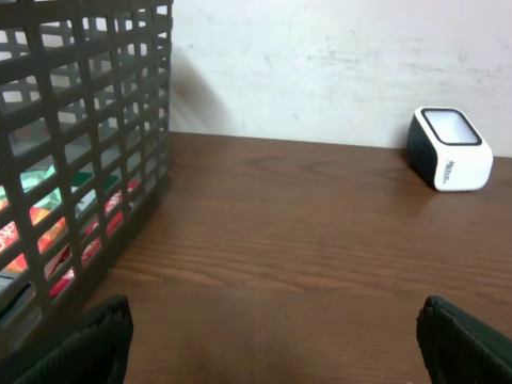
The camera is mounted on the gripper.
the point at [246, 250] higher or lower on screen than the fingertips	higher
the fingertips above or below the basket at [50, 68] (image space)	below
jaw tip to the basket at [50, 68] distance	19.2 cm
